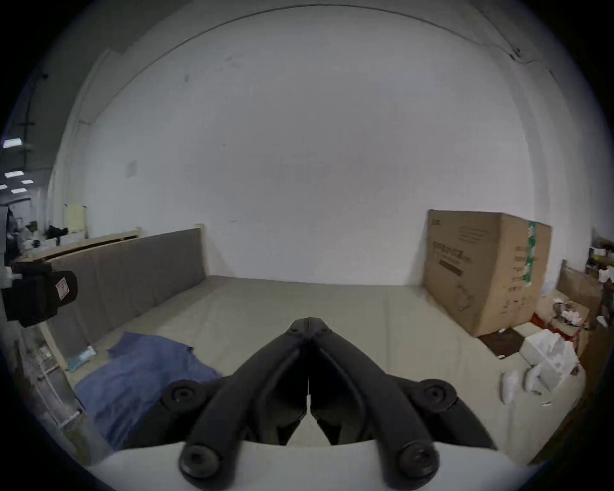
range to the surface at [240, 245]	1.149 metres
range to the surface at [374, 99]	0.851 metres
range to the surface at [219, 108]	0.974 metres
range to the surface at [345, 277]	1.099 metres
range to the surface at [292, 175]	1.027 metres
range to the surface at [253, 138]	1.004 metres
